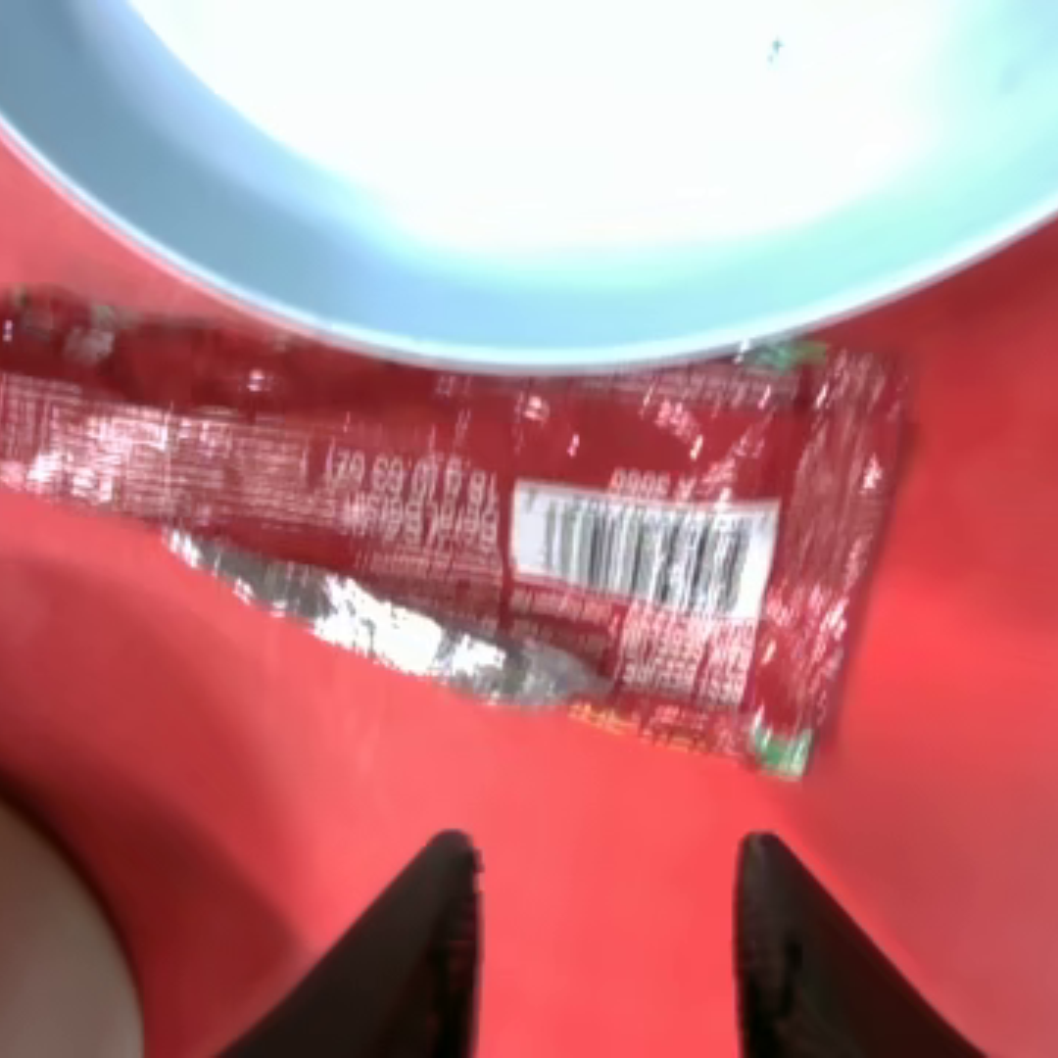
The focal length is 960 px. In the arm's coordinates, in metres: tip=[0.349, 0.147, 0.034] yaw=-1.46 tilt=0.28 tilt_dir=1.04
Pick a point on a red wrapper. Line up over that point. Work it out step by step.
Red wrapper: at (618, 515)
Where the gripper would land: (664, 719)
Offset right in the picture ≈ -0.006 m
Offset up in the picture ≈ 0.029 m
Picture right, in the arm's axes = (cos(yaw), sin(yaw)) = (cos(-1.46), sin(-1.46)) = (0.111, -0.994)
Picture up, in the arm's axes = (-sin(yaw), cos(yaw)) = (0.994, 0.111)
Move = offset right · picture right + offset up · picture up = -0.006 · (0.111, -0.994) + 0.029 · (0.994, 0.111) = (0.028, 0.009) m
Target = tip + move = (0.349, 0.147) + (0.028, 0.009) = (0.377, 0.156) m
Length of the move = √(0.028² + 0.009²) = 0.029 m
Lined up before the move (within 0.02 m)? 0.029 ≥ 0.02, so no
